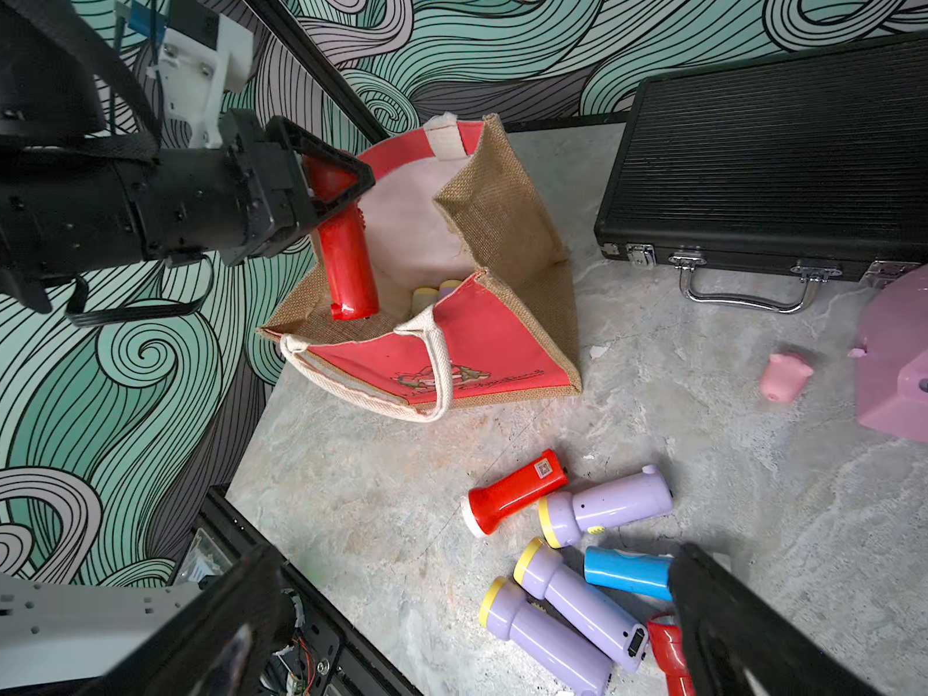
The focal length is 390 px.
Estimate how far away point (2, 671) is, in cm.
28.7
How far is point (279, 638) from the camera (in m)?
0.484
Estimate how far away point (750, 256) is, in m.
0.371
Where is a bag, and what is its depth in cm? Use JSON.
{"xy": [453, 211], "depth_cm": 34.3}
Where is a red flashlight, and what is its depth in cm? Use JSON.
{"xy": [488, 503], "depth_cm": 42.4}
